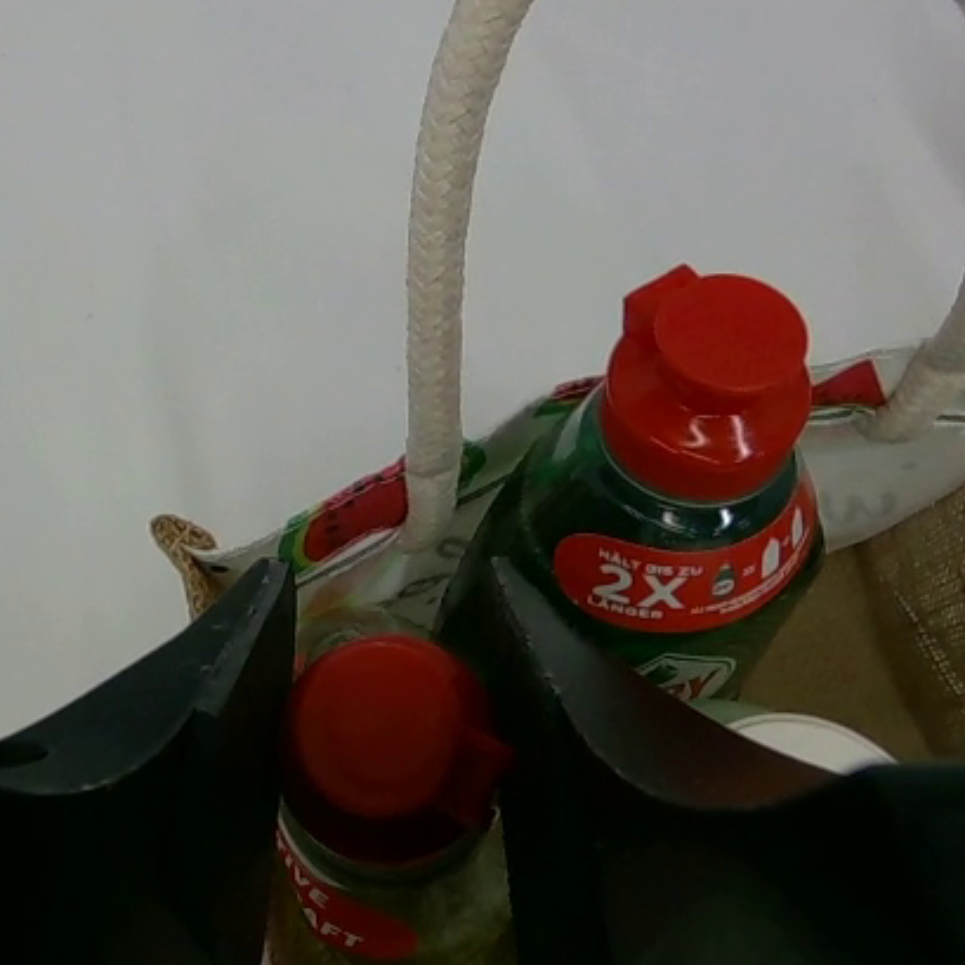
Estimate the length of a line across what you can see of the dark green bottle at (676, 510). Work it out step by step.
Physical span ≈ 5.4 cm
Endpoints: (552, 429), (801, 593)
Span in the image = √((801 - 552)² + (593 - 429)²) = 298 px
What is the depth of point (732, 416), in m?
0.13
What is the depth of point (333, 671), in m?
0.12
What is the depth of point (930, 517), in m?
0.26
